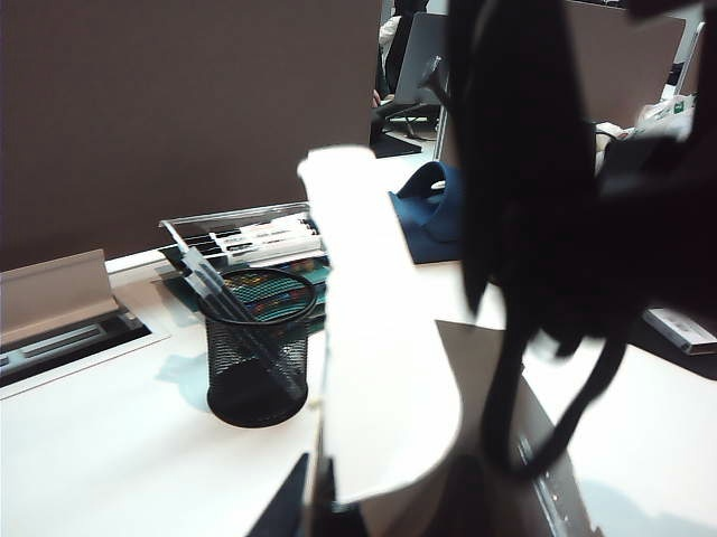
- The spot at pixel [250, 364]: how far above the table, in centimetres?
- 5.0 cm
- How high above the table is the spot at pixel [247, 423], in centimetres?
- 0.0 cm
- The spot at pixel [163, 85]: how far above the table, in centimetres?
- 20.7 cm
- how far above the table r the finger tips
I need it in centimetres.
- 22.6 cm
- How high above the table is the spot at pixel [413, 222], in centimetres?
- 5.7 cm
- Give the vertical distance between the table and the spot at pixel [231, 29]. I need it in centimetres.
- 26.3 cm
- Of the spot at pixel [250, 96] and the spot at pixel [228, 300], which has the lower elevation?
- the spot at pixel [228, 300]
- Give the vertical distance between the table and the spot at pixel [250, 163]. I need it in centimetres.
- 10.7 cm
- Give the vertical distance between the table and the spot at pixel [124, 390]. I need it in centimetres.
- 0.0 cm
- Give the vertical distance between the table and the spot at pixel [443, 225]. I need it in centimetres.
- 5.4 cm
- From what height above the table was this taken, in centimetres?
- 30.4 cm
